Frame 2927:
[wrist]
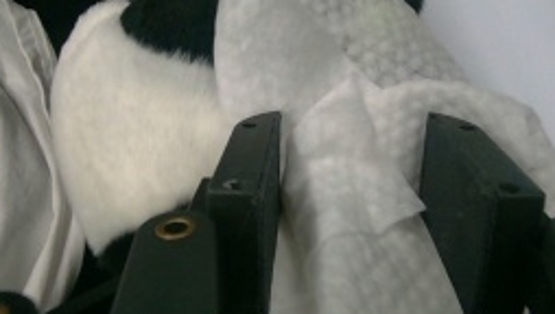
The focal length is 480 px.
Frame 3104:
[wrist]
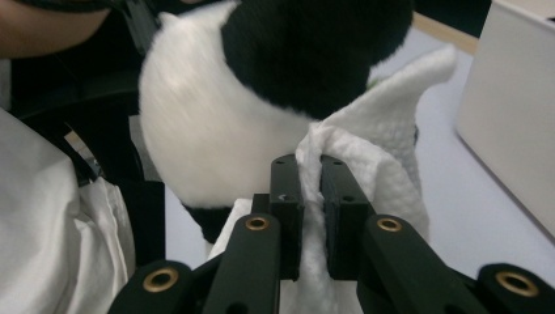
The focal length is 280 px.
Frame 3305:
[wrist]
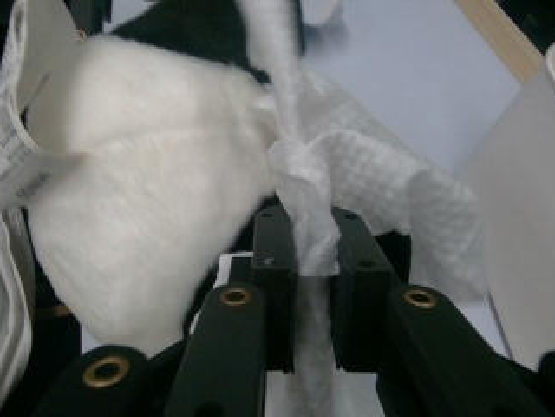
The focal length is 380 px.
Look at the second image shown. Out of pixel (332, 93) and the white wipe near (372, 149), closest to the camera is the white wipe near (372, 149).
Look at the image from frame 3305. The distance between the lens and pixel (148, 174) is 11.3 cm.
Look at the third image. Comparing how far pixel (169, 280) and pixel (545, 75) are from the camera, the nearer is pixel (169, 280).
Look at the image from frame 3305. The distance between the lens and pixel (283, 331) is 7.6 cm.
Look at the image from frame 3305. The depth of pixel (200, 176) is 11.6 cm.
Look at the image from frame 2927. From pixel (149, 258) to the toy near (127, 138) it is 6.5 cm.
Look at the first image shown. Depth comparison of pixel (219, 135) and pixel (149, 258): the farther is pixel (219, 135).
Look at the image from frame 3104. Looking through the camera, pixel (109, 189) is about 41.1 cm away.
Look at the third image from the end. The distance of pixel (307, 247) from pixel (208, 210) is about 2.9 cm.
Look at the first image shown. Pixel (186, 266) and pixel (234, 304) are 2.0 cm apart.
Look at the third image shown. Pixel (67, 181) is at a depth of 11.5 cm.
